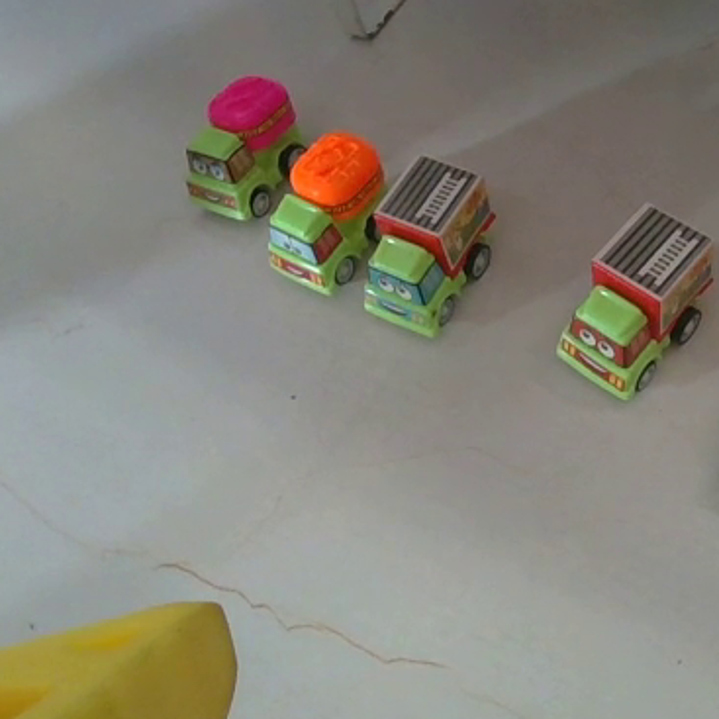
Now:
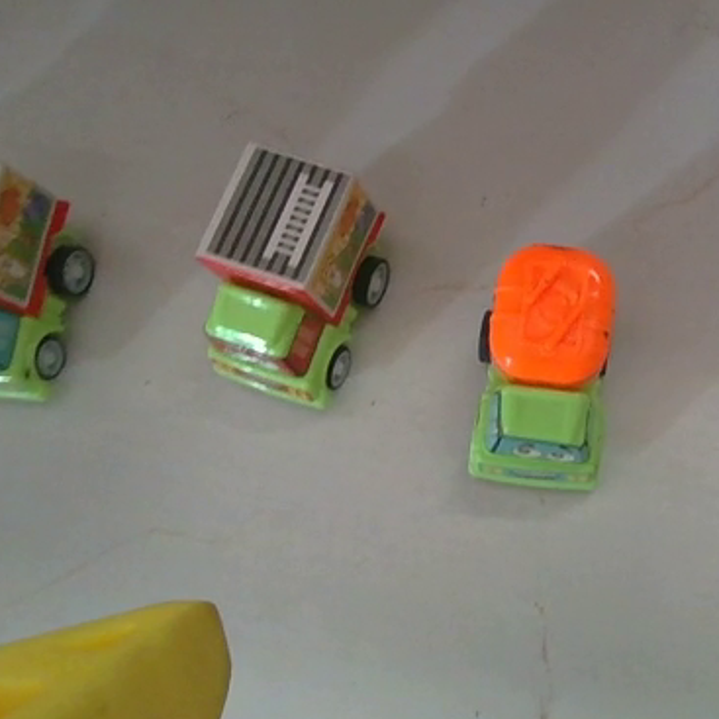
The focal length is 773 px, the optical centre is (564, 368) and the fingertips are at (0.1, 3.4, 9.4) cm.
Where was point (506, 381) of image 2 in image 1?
out of view
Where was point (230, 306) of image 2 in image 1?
[599, 301]
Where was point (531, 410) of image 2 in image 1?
out of view
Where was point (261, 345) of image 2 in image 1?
[611, 334]
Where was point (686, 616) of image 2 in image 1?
out of view
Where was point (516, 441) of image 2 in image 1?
out of view
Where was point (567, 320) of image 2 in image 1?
out of view
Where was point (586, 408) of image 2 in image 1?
out of view
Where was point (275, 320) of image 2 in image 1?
[628, 319]
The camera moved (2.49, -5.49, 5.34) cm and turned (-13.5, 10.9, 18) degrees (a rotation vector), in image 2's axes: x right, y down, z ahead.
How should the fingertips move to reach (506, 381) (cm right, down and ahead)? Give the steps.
In image 1: out of view, so can't triangulate
Depth by eye: about 16.2 cm
Right of the camera = (x - centre x) * depth / focal length = (506 - 564) * 16.2 / 773 = -1.2 cm
Down from the camera = (y - centre y) * depth / focal length = (381 - 368) * 16.2 / 773 = 0.3 cm
From the fingertips = (right, down, depth) - fingertips = (-1.2, 0.3, 16.2) - (0.1, 3.4, 9.4) = (-1.3, -3.1, 6.8) cm
Between the fingers? no
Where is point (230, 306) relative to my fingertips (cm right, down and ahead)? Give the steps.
In image 1: (599, 301)
Lens distortion: small
Without the rotation = (599, 301) rotated by (13.5, -10.9, -18) degrees = (397, 126)
Shift in y = 126 - 306 = -180 px
Pixels from centre = 126 - 368 = -242 px
Depth = (focal length * move down - pixels from centre * move ahead) / shift = (773 * (-5.49) - (-242) * 5.34) / (-180) = (-4243.77 - (-1292.28)) / (-180) = -2951.49 / (-180) = 16.4 cm
Right of the camera = (x - centre x) * depth / focal length = (230 - 564) * 16.4 / 773 = -7.1 cm
Down from the camera = (y - centre y) * depth / focal length = (306 - 368) * 16.4 / 773 = -1.3 cm
From the fingertips = (right, down, depth) - fingertips = (-7.1, -1.3, 16.4) - (0.1, 3.4, 9.4) = (-7.2, -4.7, 7.0) cm
Between the fingers? no
